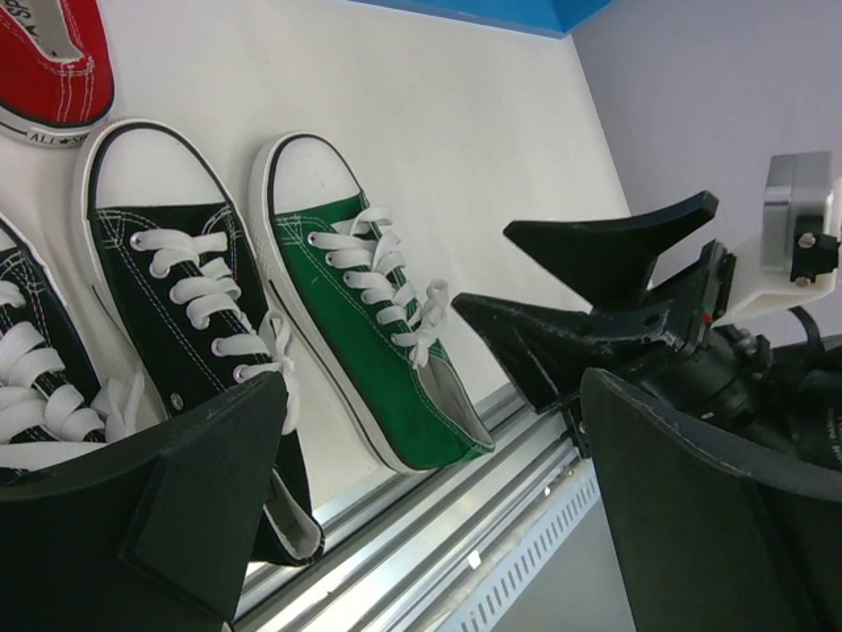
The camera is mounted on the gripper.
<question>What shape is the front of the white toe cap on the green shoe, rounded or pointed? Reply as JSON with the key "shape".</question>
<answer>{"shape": "rounded"}</answer>
<question>Would the gripper have to move left or right to meet the black shoe @ (196,316)?</question>
<answer>left</answer>
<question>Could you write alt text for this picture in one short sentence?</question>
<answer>Red, black and green canvas sneakers lie on a white table near black robotic grippers.</answer>
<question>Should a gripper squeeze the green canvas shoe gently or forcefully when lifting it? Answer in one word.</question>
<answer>Gently</answer>
